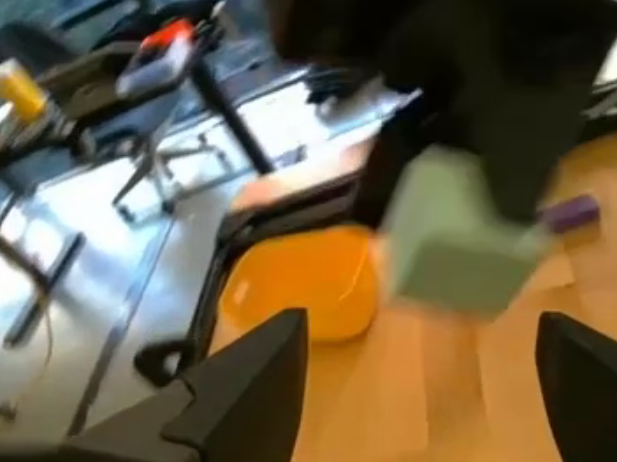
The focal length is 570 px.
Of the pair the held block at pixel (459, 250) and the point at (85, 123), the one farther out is the point at (85, 123).
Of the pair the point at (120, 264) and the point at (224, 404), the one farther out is the point at (120, 264).
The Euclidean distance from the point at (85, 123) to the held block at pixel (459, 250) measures 2.13 metres.
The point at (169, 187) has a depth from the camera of 3.34 metres.
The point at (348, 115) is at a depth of 2.83 metres.
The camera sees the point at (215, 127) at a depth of 3.55 metres.
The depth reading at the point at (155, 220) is 3.21 metres.
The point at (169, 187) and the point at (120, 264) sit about 0.56 metres from each other.
